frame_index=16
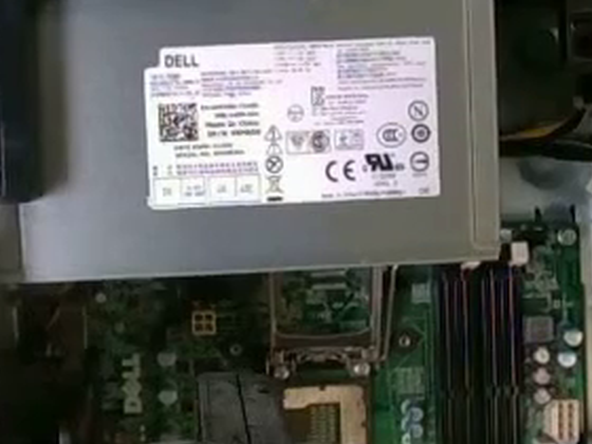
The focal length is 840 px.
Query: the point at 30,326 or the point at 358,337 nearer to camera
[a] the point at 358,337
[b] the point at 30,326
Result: b
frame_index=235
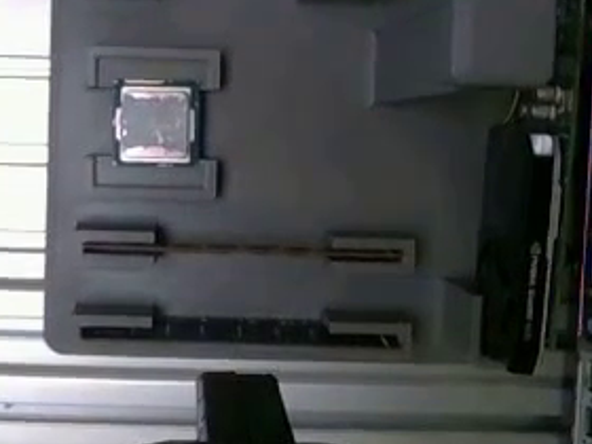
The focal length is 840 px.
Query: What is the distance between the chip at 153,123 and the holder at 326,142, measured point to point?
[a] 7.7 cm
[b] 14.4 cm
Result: a
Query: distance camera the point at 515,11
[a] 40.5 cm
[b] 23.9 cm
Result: b
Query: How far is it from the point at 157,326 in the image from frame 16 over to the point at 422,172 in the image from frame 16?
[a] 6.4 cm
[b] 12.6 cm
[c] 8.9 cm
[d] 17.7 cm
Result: d
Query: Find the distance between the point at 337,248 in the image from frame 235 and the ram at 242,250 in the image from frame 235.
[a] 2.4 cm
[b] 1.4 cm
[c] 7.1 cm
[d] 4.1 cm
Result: d
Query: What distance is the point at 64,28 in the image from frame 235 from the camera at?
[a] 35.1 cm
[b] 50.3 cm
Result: a
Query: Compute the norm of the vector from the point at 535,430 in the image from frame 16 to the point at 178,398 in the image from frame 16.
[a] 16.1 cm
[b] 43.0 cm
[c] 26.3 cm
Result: a
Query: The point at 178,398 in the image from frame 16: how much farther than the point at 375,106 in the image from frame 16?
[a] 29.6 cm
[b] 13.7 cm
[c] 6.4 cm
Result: b
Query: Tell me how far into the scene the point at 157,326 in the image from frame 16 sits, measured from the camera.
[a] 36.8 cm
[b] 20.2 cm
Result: a
